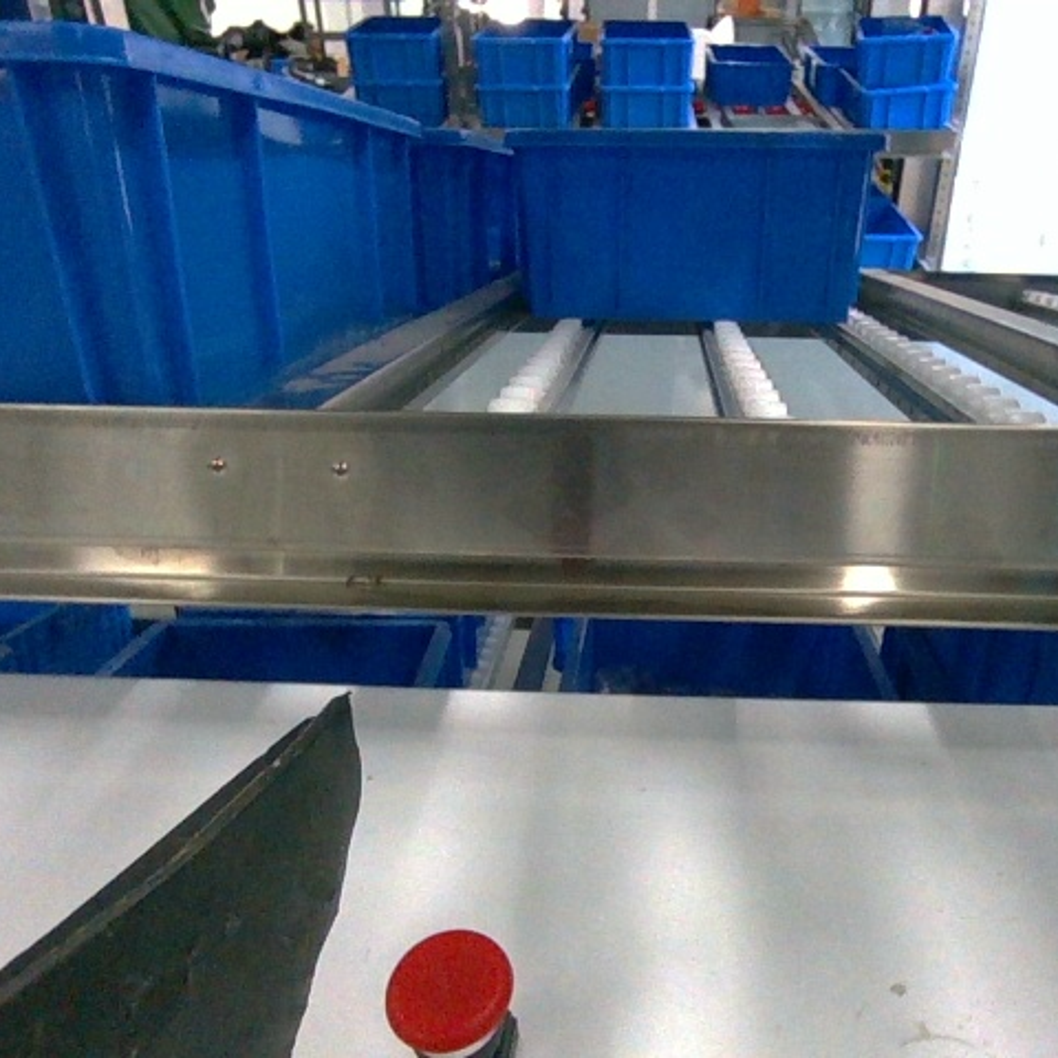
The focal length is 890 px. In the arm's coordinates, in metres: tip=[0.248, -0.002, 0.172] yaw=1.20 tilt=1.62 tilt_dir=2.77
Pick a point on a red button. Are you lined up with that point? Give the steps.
Red button: at (450, 995)
Where the gripper would land, going straight down: below the image
Gap right in the image ≈ -0.058 m
Gap up in the image ≈ 0.087 m
Image right, in the arm's axes = (cos(yaw), sin(yaw)) = (cos(1.20), sin(1.20)) = (0.362, 0.932)
Image up, in the arm's axes = (-sin(yaw), cos(yaw)) = (-0.932, 0.362)
Move = gap right · image right + gap up · image up = -0.058 · (0.362, 0.932) + 0.087 · (-0.932, 0.362) = (-0.102, -0.023) m
New position = tip + move = (0.248, -0.002) + (-0.102, -0.023) = (0.146, -0.025) m
Length of the move = √((-0.102)² + (-0.023)²) = 0.105 m
Lined up (within 0.02 m)? 0.105 ≥ 0.02, so no
